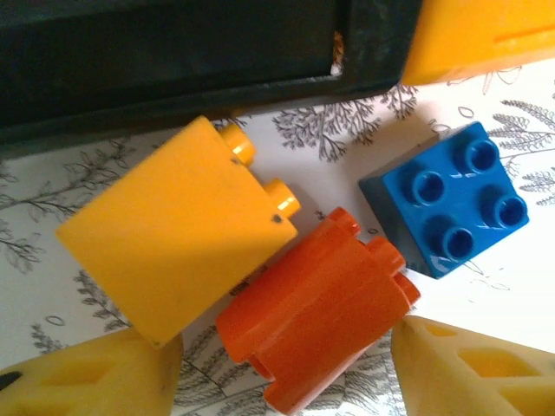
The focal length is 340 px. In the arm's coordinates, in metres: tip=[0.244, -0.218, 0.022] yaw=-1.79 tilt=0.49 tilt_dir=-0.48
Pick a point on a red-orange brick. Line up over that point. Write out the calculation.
Red-orange brick: at (316, 321)
Spot straight below the gripper: (286, 332)
Gap right in the picture ≈ 0.004 m
Gap up in the picture ≈ 0.009 m
Picture right, in the arm's axes = (cos(yaw), sin(yaw)) = (cos(-1.79), sin(-1.79)) = (-0.217, -0.976)
Picture up, in the arm's axes = (-sin(yaw), cos(yaw)) = (0.976, -0.217)
Move = gap right * picture right + gap up * picture up = 0.004 * (-0.217, -0.976) + 0.009 * (0.976, -0.217) = (0.008, -0.006) m
New position = tip + move = (0.244, -0.218) + (0.008, -0.006) = (0.252, -0.224) m
Distance to move = sqrt(0.008^2 + (-0.006)^2) = 0.010 m
Already lined up (within 0.02 m)? 0.010 < 0.02, so yes
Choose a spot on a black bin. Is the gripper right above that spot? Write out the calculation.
Black bin: at (173, 61)
Spot straight below the gripper: (286, 332)
Gap right in the picture ≈ -0.024 m
Gap up in the picture ≈ 0.062 m
Picture right, in the arm's axes = (cos(yaw), sin(yaw)) = (cos(-1.79), sin(-1.79)) = (-0.217, -0.976)
Picture up, in the arm's axes = (-sin(yaw), cos(yaw)) = (0.976, -0.217)
Move = gap right * picture right + gap up * picture up = -0.024 * (-0.217, -0.976) + 0.062 * (0.976, -0.217) = (0.066, 0.010) m
New position = tip + move = (0.244, -0.218) + (0.066, 0.010) = (0.310, -0.208) m
Distance to move = sqrt(0.066^2 + 0.010^2) = 0.067 m
Lined up (within 0.02 m)? 0.067 >= 0.02, so no
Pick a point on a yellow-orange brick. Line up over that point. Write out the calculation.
Yellow-orange brick: at (173, 230)
Spot straight below the gripper: (286, 332)
Gap right in the picture ≈ -0.026 m
Gap up in the picture ≈ 0.030 m
Picture right, in the arm's axes = (cos(yaw), sin(yaw)) = (cos(-1.79), sin(-1.79)) = (-0.217, -0.976)
Picture up, in the arm's axes = (-sin(yaw), cos(yaw)) = (0.976, -0.217)
Move = gap right * picture right + gap up * picture up = -0.026 * (-0.217, -0.976) + 0.030 * (0.976, -0.217) = (0.035, 0.019) m
New position = tip + move = (0.244, -0.218) + (0.035, 0.019) = (0.279, -0.199) m
Distance to move = sqrt(0.035^2 + 0.019^2) = 0.040 m
Already lined up (within 0.02 m)? 0.040 >= 0.02, so no
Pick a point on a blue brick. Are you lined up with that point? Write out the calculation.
Blue brick: at (447, 199)
Spot straight below the gripper: (286, 332)
Gap right in the picture ≈ 0.041 m
Gap up in the picture ≈ 0.036 m
Picture right, in the arm's axes = (cos(yaw), sin(yaw)) = (cos(-1.79), sin(-1.79)) = (-0.217, -0.976)
Picture up, in the arm's axes = (-sin(yaw), cos(yaw)) = (0.976, -0.217)
Move = gap right * picture right + gap up * picture up = 0.041 * (-0.217, -0.976) + 0.036 * (0.976, -0.217) = (0.026, -0.048) m
New position = tip + move = (0.244, -0.218) + (0.026, -0.048) = (0.270, -0.266) m
Distance to move = sqrt(0.026^2 + (-0.048)^2) = 0.055 m
Lined up (within 0.02 m)? 0.055 >= 0.02, so no
